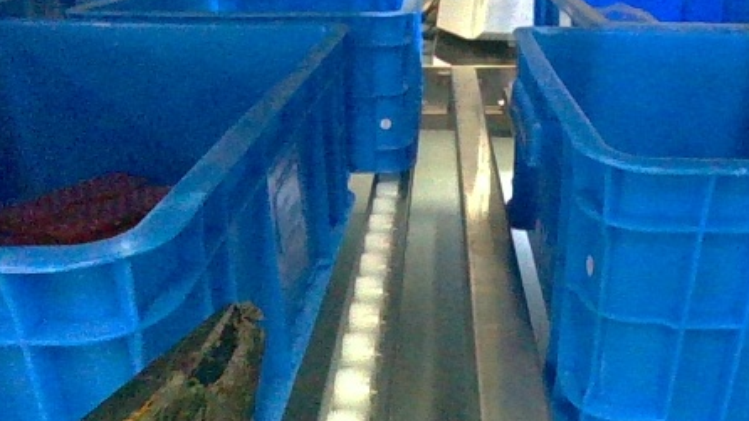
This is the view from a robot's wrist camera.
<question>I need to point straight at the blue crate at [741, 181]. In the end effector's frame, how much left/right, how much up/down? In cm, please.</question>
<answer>9.6 cm to the right, 6.6 cm down</answer>
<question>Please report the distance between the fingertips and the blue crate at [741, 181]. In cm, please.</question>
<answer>Approx. 19.4 cm</answer>
